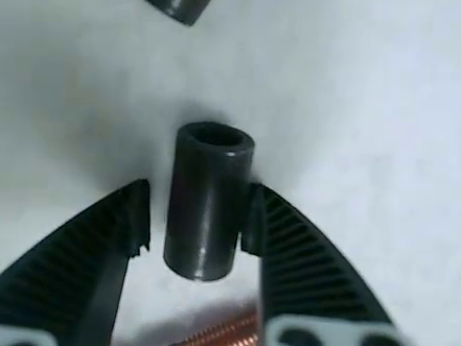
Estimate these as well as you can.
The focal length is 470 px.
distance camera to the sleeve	4 inches
